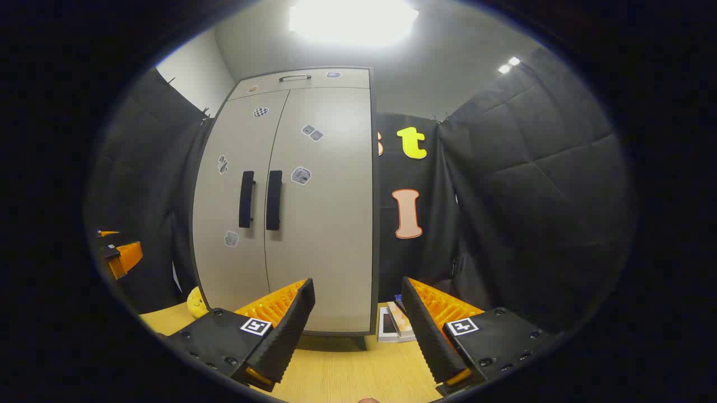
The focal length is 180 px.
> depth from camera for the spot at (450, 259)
Looking through the camera, the spot at (450, 259) is about 95.7 cm away.
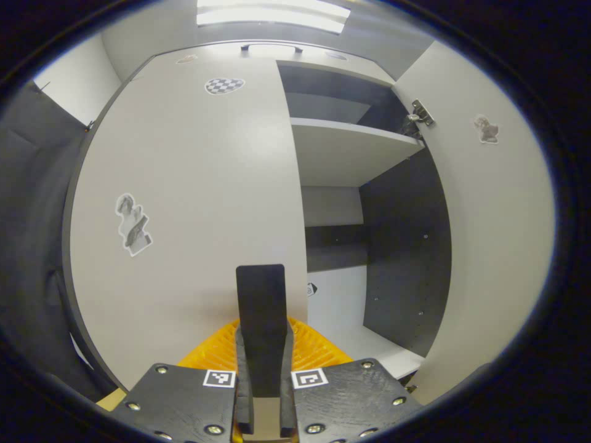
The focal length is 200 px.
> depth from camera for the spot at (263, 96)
Looking through the camera, the spot at (263, 96) is about 17.6 cm away.
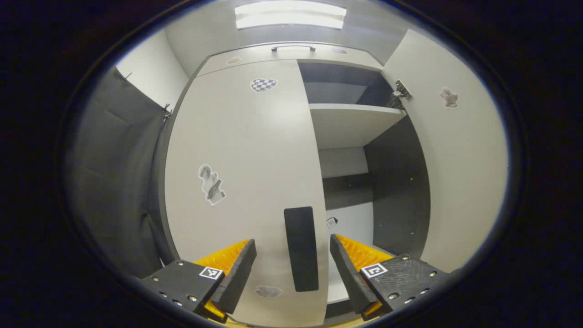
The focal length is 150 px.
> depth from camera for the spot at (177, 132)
Looking through the camera, the spot at (177, 132) is about 20.3 cm away.
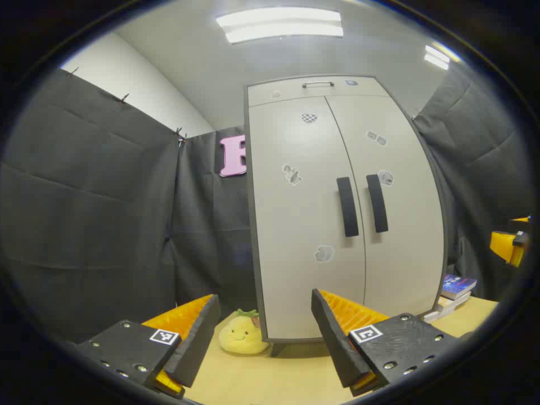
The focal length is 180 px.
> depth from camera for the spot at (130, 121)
Looking through the camera, the spot at (130, 121) is about 71.8 cm away.
